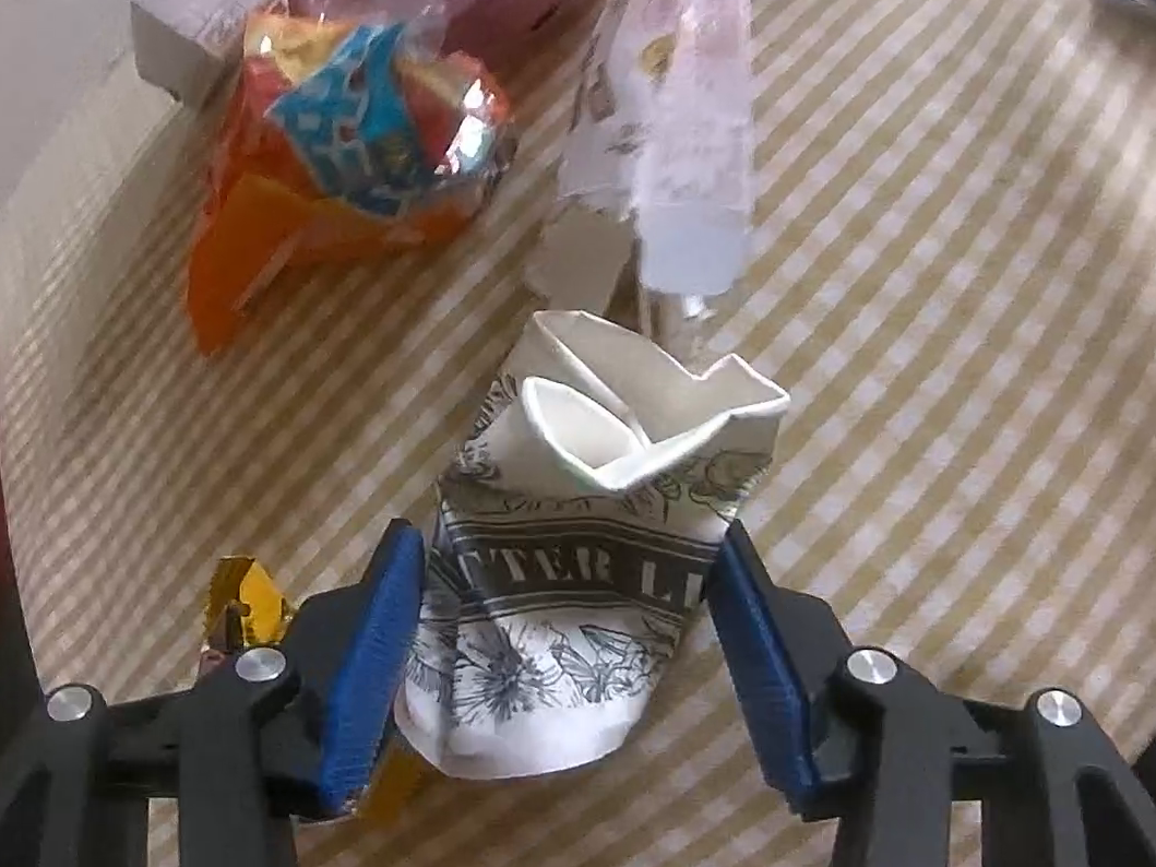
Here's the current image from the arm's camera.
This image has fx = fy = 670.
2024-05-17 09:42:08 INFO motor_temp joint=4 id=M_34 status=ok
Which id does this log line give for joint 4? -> M_34
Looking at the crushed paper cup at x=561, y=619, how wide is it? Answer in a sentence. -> The crushed paper cup at x=561, y=619 has a width of 50 mm.
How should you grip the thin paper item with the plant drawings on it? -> Close the jaws gently, since thin paper creases and tears easily.
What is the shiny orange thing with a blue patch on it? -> It is a crinkled plastic packet or wrapper.
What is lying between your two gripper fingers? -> It is a crushed paper cup.
